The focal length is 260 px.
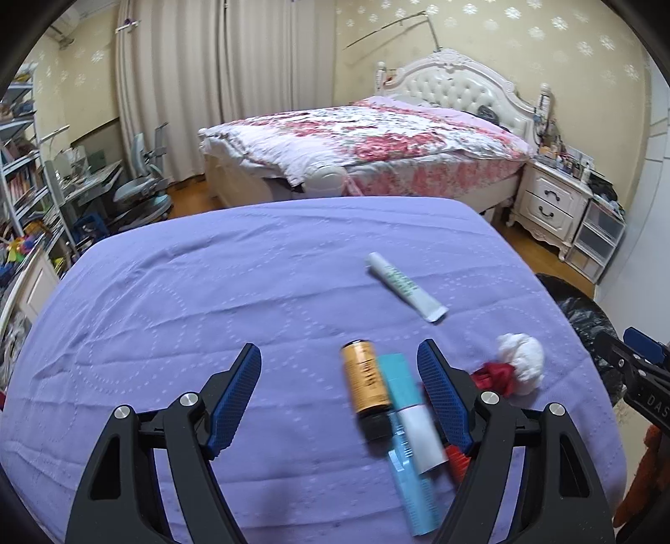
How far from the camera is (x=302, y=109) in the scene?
8.264 feet

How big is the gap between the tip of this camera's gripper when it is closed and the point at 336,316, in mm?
90

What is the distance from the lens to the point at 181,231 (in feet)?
1.103

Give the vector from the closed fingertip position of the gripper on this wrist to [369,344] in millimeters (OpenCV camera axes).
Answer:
(22, 10, 47)

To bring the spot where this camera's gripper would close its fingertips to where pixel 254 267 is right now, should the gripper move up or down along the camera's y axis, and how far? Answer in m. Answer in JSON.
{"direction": "up", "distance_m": 0.050}

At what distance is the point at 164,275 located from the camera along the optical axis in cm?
26.2

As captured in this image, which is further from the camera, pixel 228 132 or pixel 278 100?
pixel 278 100

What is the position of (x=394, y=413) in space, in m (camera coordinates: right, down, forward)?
(0.037, 0.087, 0.151)

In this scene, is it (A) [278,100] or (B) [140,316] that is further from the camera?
(A) [278,100]

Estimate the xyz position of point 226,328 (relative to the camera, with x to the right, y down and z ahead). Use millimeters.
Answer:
(-99, 42, 209)

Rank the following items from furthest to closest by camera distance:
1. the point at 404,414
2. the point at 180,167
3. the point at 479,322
the point at 180,167, the point at 479,322, the point at 404,414

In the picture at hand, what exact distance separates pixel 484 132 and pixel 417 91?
1.221 m

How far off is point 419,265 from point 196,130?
109.22 inches

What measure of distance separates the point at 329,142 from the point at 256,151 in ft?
0.881

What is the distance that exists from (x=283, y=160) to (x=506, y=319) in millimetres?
608

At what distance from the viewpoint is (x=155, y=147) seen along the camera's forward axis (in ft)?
5.005

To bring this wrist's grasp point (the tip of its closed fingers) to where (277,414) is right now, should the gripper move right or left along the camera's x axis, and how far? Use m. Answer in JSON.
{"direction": "left", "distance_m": 0.041}

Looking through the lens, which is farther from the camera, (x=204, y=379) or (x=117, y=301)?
(x=117, y=301)

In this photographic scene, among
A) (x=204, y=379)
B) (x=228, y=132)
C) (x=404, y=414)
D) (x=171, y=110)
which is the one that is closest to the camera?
(x=404, y=414)

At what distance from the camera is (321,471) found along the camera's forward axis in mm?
126

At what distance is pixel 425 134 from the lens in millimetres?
850

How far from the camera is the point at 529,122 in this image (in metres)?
1.288

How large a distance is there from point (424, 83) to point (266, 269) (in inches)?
103.79

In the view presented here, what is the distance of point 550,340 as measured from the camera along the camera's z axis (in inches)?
7.22

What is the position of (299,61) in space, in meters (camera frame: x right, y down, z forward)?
(-0.446, -2.481, 2.085)

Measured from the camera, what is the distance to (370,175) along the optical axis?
2.053 feet

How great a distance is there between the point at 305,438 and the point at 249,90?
2.978 metres
